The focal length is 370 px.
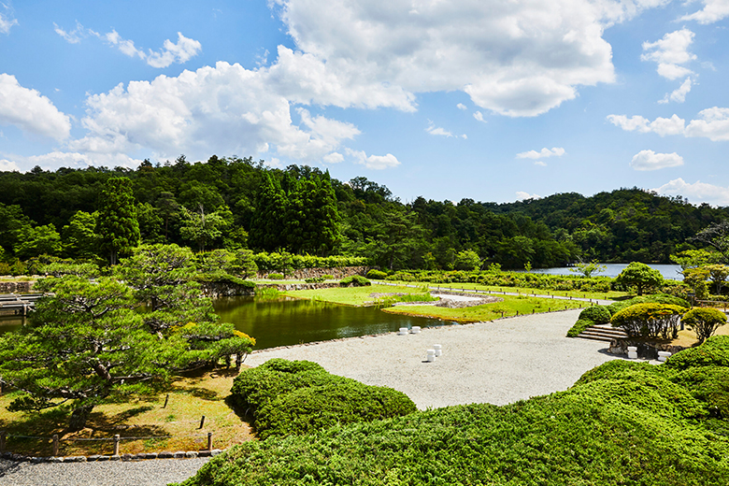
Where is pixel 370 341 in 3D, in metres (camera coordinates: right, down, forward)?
(0.24, 3.95, 14.93)

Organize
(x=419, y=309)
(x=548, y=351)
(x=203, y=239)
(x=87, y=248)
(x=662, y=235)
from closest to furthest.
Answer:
1. (x=548, y=351)
2. (x=419, y=309)
3. (x=87, y=248)
4. (x=203, y=239)
5. (x=662, y=235)

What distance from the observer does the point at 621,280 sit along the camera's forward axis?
29.9 meters

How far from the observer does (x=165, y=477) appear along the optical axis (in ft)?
18.2

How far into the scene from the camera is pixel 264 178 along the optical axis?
52719 millimetres

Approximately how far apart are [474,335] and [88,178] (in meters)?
61.3

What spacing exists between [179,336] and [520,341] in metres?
12.1

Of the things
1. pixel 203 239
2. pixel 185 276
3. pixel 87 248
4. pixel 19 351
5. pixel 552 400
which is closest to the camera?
pixel 552 400

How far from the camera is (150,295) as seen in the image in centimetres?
951

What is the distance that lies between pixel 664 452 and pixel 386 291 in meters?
31.0

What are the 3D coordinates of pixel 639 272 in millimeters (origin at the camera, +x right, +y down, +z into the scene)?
(21109, 2258, 28578)

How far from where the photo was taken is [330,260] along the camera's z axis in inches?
1793

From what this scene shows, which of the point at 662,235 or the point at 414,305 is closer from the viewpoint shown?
the point at 414,305

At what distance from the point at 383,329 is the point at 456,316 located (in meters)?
5.46

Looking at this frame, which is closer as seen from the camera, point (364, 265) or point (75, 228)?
point (75, 228)

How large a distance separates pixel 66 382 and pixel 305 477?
5515mm

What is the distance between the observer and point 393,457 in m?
3.46

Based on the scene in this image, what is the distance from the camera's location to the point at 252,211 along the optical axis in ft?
193

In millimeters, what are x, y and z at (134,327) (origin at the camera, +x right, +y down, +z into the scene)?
(-4386, 1610, 7094)

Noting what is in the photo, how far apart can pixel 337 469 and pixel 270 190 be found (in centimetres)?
5052

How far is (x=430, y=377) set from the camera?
33.4ft

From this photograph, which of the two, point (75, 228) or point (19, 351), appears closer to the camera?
point (19, 351)

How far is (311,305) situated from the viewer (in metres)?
27.9
